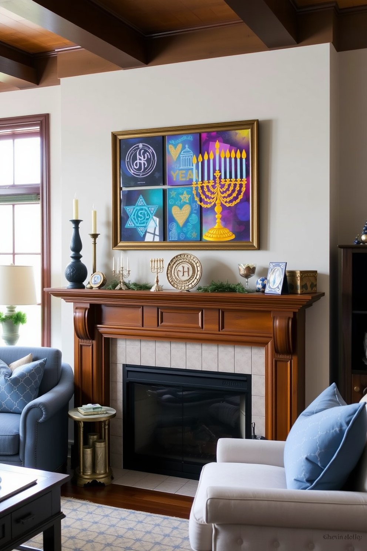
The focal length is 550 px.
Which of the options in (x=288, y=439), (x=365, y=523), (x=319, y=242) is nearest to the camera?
(x=365, y=523)

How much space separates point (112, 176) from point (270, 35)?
4.66ft

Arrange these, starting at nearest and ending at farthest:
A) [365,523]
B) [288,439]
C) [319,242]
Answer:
1. [365,523]
2. [288,439]
3. [319,242]

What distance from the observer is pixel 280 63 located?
3469mm

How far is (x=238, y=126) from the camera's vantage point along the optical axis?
3.55m

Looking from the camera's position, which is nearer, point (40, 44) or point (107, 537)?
point (107, 537)

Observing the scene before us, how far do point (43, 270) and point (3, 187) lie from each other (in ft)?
2.70

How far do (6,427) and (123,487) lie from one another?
863 mm

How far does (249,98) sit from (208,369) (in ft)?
5.86

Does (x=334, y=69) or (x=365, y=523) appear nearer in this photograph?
(x=365, y=523)

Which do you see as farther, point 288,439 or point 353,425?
point 288,439

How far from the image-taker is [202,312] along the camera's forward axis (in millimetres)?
3588

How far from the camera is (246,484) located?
7.75 feet

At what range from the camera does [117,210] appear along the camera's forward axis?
13.0 ft

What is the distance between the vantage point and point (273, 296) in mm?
3236

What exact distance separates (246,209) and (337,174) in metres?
0.65

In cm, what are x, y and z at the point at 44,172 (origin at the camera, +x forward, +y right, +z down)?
(443, -111, -83)

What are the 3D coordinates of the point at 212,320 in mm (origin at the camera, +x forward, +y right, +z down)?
(3566, 187, 287)

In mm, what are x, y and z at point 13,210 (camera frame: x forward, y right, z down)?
(4684, -1437, -546)

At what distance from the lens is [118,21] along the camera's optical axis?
356cm

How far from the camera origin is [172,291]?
3.65 meters

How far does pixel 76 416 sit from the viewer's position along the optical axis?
3.64m

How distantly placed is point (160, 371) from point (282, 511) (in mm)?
1933
